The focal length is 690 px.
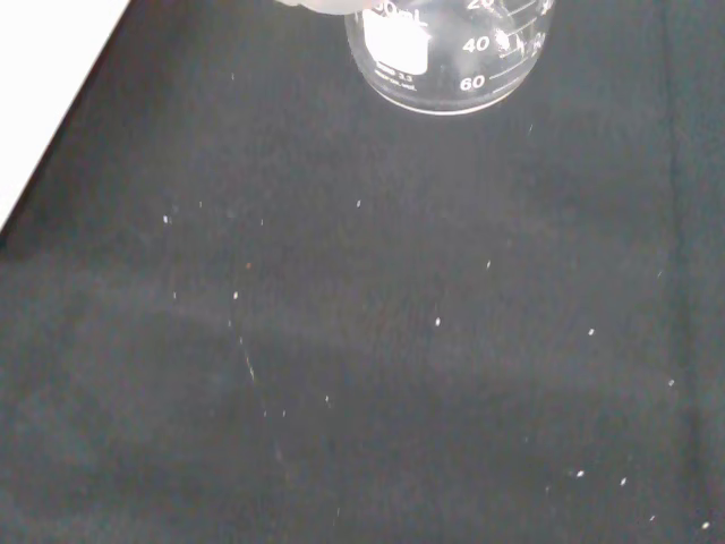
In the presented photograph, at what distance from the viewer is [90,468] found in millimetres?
226

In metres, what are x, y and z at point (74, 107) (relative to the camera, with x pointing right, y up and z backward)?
(-0.125, 0.071, -0.299)

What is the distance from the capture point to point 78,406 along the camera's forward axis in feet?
0.772

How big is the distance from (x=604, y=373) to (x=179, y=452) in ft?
0.502

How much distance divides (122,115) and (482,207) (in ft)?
0.520

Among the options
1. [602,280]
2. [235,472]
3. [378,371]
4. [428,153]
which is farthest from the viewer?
[428,153]

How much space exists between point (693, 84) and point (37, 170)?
29.8 centimetres

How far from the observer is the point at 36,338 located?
0.246 m

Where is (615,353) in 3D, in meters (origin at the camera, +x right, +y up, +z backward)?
(0.093, -0.030, -0.261)

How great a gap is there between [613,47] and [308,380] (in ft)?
0.750

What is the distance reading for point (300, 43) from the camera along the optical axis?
33.0 cm

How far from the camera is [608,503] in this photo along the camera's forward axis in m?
0.233

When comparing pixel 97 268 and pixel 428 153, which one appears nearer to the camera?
pixel 97 268

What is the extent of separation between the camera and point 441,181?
0.295 metres

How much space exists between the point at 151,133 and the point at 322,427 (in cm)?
14.8

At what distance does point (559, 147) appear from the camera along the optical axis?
309mm

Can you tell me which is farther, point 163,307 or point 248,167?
point 248,167

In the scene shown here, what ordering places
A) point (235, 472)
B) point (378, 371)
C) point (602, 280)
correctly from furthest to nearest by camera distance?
point (602, 280) → point (378, 371) → point (235, 472)

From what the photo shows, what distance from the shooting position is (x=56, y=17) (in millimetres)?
266

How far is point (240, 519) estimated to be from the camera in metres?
0.221

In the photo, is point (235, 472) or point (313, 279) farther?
point (313, 279)

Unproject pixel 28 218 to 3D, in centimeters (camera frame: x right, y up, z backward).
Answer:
(-13.0, 2.1, -27.1)

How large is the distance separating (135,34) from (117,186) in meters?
0.088
